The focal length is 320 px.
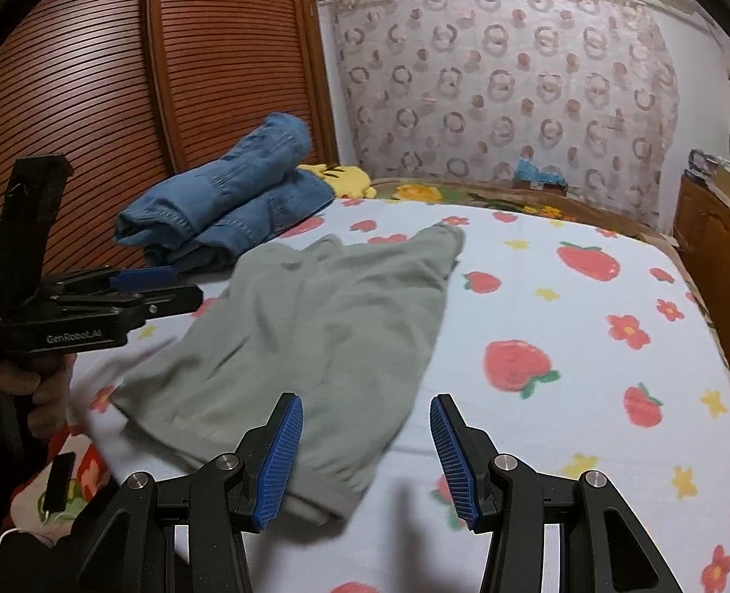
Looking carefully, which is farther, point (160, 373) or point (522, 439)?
point (160, 373)

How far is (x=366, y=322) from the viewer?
0.23m

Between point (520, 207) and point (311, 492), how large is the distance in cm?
126.3

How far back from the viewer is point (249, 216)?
36.2 centimetres

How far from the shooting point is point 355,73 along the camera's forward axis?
1.83 metres

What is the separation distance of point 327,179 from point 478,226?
2.990 ft

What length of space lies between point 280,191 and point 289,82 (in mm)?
949

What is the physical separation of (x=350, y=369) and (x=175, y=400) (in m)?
0.12

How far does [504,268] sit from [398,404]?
172mm

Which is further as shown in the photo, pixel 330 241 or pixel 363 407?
pixel 330 241

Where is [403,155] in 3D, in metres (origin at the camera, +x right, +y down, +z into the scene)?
(0.262, -0.970, 2.055)

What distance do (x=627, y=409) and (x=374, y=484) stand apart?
0.16 metres

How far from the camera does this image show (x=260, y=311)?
24.6 cm

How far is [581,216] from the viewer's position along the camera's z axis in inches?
41.32

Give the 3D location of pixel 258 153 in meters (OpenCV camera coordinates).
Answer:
(-0.141, -0.193, 0.385)

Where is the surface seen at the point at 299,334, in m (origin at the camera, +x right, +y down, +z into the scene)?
(-0.046, 0.027, 0.222)

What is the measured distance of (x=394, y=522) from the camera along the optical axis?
0.386 ft

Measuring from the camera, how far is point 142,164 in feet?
2.19

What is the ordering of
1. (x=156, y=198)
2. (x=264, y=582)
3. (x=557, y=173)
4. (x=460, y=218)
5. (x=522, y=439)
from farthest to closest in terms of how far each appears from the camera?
(x=557, y=173)
(x=460, y=218)
(x=156, y=198)
(x=522, y=439)
(x=264, y=582)

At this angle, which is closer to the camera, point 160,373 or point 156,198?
point 160,373

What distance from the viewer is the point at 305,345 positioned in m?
0.21

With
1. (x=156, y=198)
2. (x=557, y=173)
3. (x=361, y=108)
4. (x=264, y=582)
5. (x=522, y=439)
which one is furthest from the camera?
(x=361, y=108)

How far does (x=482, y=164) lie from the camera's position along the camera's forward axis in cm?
183.6
